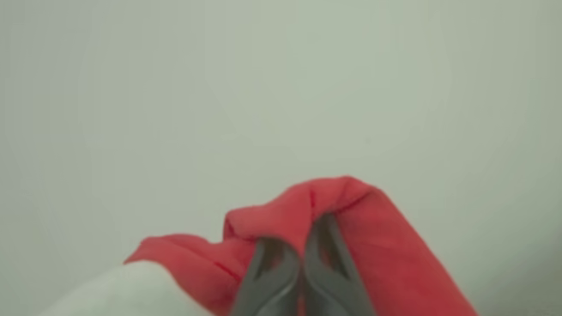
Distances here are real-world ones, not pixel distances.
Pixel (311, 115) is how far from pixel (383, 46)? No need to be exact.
~0.20 metres
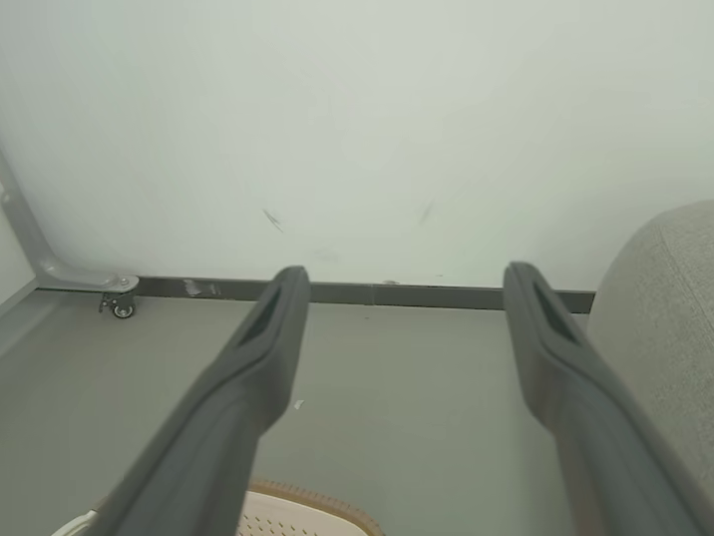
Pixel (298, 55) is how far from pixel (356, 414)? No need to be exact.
~0.50 metres
